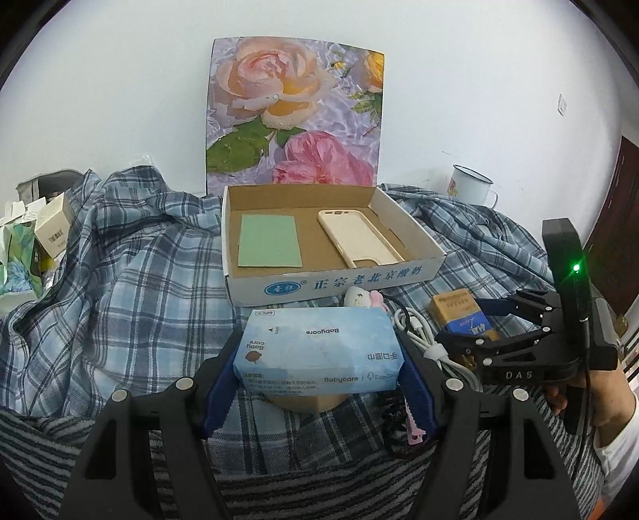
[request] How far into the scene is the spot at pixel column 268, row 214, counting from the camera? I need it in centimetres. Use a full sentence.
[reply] Judging by eye, the spot at pixel column 268, row 214 is 33.1 cm from the camera.
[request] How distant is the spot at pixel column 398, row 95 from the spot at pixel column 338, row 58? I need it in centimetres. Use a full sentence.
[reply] The Euclidean distance from the spot at pixel column 338, row 58 to the spot at pixel column 398, row 95 measures 15.7 cm.
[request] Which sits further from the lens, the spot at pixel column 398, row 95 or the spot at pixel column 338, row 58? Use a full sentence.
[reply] Between the spot at pixel column 398, row 95 and the spot at pixel column 338, row 58, the one that lies farther from the camera is the spot at pixel column 398, row 95.
